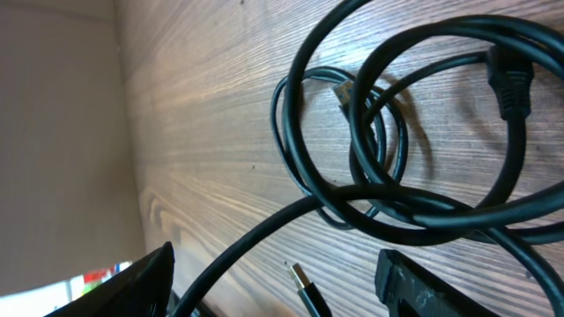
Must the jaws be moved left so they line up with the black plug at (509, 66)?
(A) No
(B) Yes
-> (A) No
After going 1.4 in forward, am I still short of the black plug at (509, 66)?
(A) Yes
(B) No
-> (A) Yes
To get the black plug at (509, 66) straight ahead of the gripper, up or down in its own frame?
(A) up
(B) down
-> (A) up
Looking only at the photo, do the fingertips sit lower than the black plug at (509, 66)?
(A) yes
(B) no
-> (A) yes
